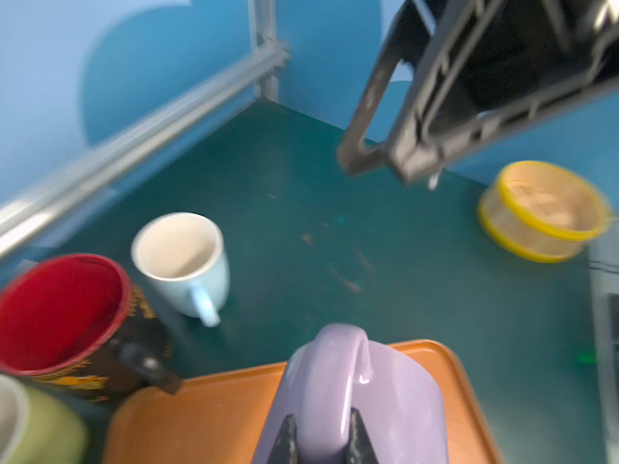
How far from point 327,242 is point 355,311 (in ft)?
0.37

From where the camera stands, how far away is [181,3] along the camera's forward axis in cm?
46.6

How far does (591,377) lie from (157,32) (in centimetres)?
73.4

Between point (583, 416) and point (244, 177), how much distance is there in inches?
22.44

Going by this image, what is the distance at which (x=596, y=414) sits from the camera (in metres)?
0.31

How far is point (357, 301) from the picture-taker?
37.8 centimetres

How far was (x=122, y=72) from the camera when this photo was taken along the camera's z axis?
0.42m

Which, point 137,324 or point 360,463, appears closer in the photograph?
point 360,463

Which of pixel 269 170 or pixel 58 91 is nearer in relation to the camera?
pixel 58 91

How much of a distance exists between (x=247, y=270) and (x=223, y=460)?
8.22 inches

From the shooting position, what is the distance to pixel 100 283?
0.929 ft

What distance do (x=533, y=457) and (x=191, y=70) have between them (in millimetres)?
694

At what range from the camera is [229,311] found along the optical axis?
356 millimetres

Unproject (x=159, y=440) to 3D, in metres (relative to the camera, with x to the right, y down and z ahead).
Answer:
(-0.147, 0.192, 0.263)

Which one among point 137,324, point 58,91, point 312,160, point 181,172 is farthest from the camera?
point 312,160

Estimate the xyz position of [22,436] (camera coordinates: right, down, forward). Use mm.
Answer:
(-193, 128, 182)

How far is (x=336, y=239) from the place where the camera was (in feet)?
1.46

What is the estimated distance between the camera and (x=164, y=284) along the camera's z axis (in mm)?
267

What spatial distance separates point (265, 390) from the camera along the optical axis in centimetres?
29.7

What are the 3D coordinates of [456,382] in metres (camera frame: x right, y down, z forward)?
(0.176, 0.168, 0.317)

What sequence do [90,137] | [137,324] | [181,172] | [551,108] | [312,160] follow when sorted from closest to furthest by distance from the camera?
[551,108] < [137,324] < [90,137] < [181,172] < [312,160]

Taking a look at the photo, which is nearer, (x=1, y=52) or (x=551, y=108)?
(x=551, y=108)

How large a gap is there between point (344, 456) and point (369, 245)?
1.257 feet
